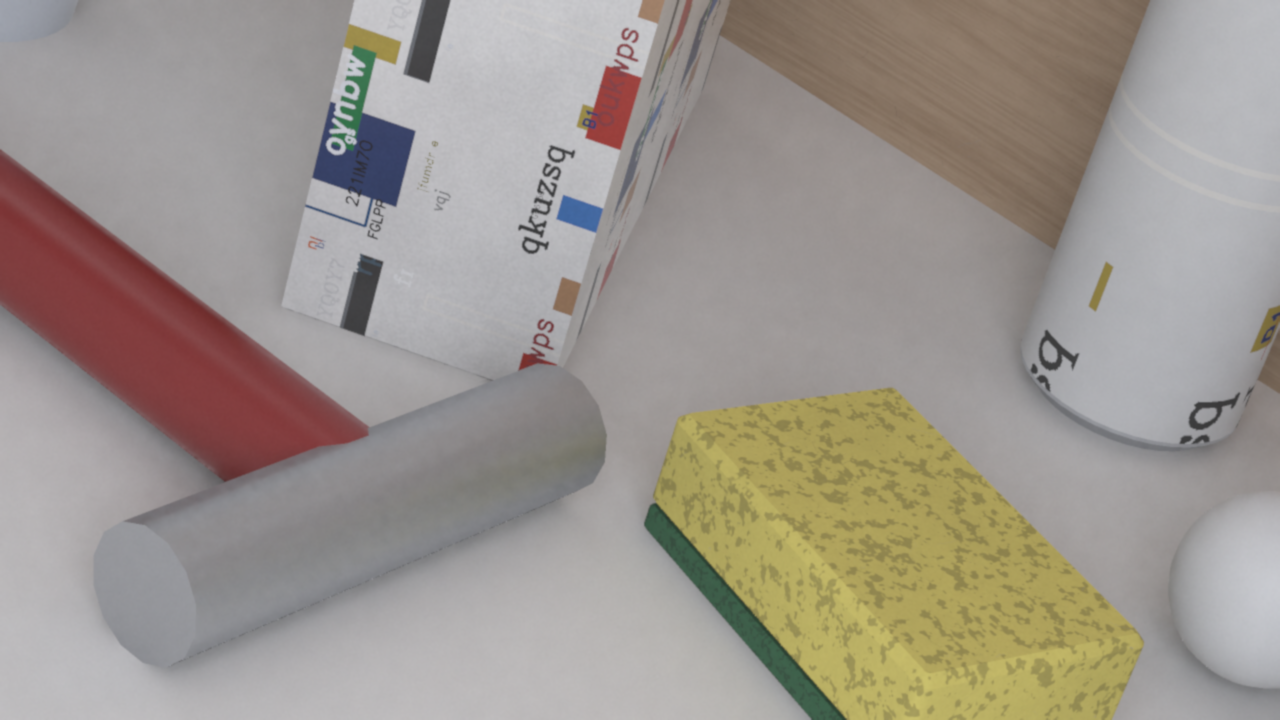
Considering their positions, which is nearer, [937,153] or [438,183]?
[438,183]

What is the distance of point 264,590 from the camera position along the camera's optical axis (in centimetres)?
57.3

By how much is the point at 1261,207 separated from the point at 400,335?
0.609ft

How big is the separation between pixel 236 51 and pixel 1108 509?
0.776 feet

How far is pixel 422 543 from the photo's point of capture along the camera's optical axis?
60.6cm

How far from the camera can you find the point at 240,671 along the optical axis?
1.901ft

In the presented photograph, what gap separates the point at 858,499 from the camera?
627mm

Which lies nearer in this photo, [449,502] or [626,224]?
[449,502]

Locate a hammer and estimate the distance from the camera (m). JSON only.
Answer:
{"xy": [272, 441], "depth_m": 0.606}

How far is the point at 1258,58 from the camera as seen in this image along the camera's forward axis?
26.63 inches

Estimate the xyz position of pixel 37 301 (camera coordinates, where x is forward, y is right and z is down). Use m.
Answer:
(0.637, -0.118, -0.011)

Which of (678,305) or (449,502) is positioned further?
(678,305)

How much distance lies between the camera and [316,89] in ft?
2.532

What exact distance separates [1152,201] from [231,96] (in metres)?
0.216

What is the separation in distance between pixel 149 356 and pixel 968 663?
167 mm

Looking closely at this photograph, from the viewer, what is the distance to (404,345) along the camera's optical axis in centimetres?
68.2

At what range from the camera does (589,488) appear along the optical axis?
2.159 feet

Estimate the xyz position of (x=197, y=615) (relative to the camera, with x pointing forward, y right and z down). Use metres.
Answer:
(0.561, -0.077, 0.044)
